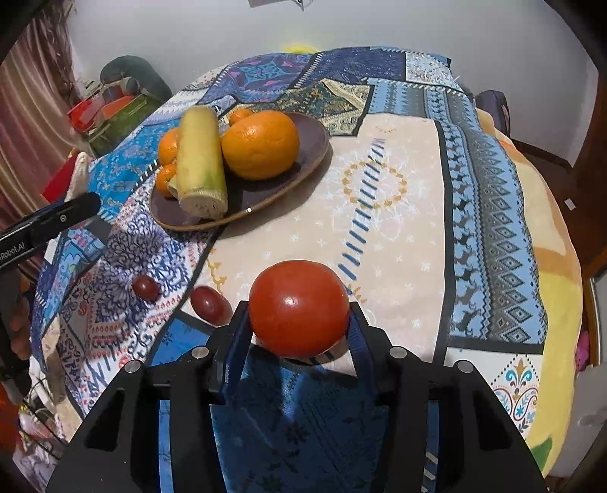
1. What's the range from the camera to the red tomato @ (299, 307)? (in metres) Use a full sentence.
From the lens, the red tomato @ (299, 307) is about 0.095 metres away.
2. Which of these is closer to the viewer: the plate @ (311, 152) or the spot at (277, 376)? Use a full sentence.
Comparing the plate @ (311, 152) with the spot at (277, 376), the nearer to the camera is the spot at (277, 376).
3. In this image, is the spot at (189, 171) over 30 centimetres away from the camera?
No.
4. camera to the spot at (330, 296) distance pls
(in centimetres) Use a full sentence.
Looking through the camera, the spot at (330, 296) is about 10.0 centimetres away.
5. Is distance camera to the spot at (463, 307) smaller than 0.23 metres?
Yes.
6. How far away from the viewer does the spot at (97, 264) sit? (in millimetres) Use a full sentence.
The z-distance from the camera to the spot at (97, 264) is 199 millimetres.
